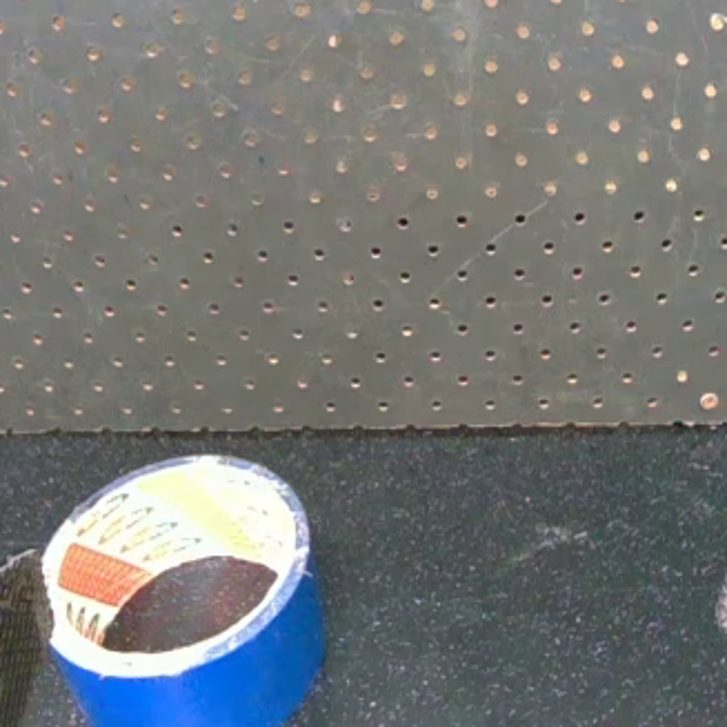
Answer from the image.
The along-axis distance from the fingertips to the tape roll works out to 141 millimeters.
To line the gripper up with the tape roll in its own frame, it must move 151 millimeters down.
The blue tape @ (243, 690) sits 146 millimeters from the gripper's fingertips.
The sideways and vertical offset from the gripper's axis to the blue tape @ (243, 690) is 44 millimeters left and 123 millimeters down.
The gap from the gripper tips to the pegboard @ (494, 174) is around 240 millimeters.
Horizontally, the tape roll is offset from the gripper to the left.
